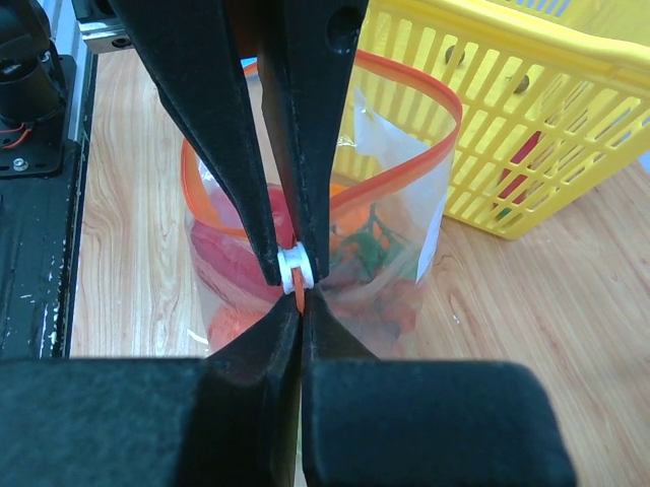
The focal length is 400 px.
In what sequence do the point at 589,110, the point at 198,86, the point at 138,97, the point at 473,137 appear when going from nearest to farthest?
the point at 198,86 → the point at 589,110 → the point at 473,137 → the point at 138,97

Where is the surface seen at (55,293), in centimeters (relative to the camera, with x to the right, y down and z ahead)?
(-24.3, 4.8, 35.7)

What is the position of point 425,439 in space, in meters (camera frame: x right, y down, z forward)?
(0.008, 0.015, 0.029)

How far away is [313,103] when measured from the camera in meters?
0.090

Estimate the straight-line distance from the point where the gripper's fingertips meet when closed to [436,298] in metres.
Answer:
0.279

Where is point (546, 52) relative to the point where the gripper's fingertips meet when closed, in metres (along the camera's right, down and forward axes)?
(0.145, -0.136, 0.092)

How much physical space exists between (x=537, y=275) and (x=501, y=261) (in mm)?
41

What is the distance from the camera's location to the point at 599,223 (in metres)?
0.472

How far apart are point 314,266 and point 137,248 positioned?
12.57 inches

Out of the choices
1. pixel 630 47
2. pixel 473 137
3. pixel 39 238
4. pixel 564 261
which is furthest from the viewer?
pixel 564 261

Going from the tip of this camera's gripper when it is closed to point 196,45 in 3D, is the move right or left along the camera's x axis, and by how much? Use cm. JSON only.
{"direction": "left", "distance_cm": 1.7}

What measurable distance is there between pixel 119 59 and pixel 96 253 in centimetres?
30.2

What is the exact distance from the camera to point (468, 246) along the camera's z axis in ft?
1.427

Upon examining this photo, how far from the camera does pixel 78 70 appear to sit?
0.510 meters

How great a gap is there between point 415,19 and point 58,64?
0.424 m

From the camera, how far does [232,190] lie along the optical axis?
0.101 metres

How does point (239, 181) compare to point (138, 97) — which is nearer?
point (239, 181)

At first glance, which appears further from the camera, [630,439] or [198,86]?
[630,439]

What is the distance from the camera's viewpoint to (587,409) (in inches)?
14.05

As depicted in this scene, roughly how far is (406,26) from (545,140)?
0.459 feet

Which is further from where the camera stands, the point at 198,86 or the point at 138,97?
the point at 138,97

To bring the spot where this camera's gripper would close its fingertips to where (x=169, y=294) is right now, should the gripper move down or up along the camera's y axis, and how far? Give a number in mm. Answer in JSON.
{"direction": "down", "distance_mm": 31}

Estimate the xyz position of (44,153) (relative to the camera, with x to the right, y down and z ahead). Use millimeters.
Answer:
(-304, -95, 427)

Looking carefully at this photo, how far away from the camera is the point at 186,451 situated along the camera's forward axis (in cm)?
3.1

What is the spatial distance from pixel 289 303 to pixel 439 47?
239 millimetres

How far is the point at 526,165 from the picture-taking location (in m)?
0.335

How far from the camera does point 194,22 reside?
70mm
